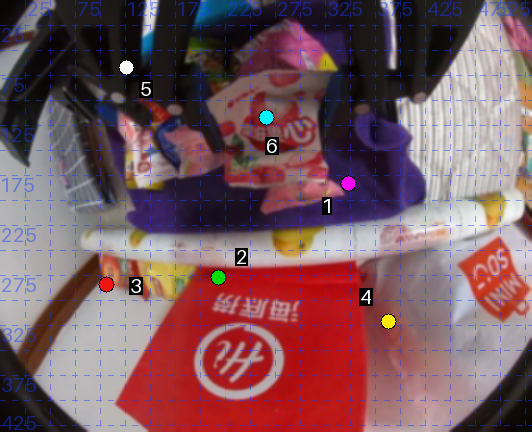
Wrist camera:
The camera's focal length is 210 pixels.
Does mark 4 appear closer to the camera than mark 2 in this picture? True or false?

True.

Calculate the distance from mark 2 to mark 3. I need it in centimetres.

48.7

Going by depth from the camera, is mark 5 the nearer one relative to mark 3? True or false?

True.

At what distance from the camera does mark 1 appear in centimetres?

18.8

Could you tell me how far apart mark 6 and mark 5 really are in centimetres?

6.9

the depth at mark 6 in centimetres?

9.5

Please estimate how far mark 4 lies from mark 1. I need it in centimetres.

15.6

